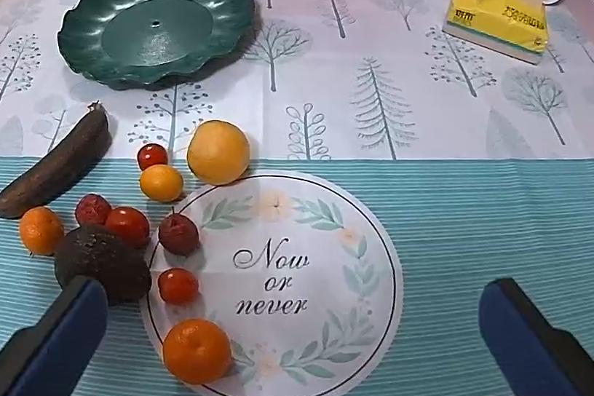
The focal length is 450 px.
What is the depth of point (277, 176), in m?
0.38
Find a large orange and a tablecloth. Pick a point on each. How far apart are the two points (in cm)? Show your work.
Large orange: at (219, 151), depth ~ 34.5 cm
Tablecloth: at (437, 102), depth ~ 45.1 cm
Difference in the image plane ~ 21.7 cm
Depth difference = 45.1 - 34.5 = 10.6 cm
Total distance = sqrt(difference in the image plane**2 + depth difference**2) = sqrt(21.7**2 + 10.6**2) = 24.2 cm
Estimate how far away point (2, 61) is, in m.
0.47
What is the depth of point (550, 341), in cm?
7.7
